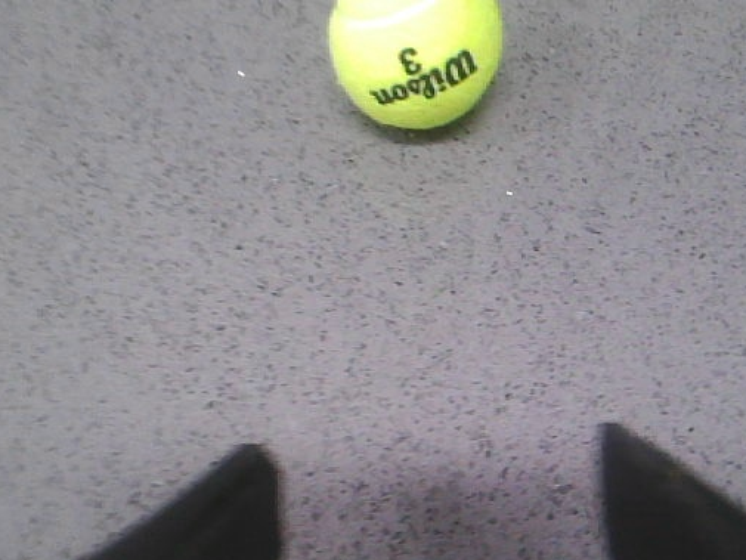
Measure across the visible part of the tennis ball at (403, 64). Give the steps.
Actual size: about 6.3 cm
Endpoints: (334, 64), (498, 64)
Size in the image = 498 - 334 = 164 px
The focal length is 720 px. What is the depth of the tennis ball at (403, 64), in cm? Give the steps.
Distance from the camera = focal length * actual size / size in the image = 720 * 6.3 / 164 = 27.7 cm
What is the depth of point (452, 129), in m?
0.310
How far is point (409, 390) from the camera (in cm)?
25.4
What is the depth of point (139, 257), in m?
0.282
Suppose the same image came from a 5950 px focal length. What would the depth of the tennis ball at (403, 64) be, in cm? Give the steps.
Distance from the camera = focal length * actual size / size in the image = 5950 * 6.3 / 164 = 228.6 cm
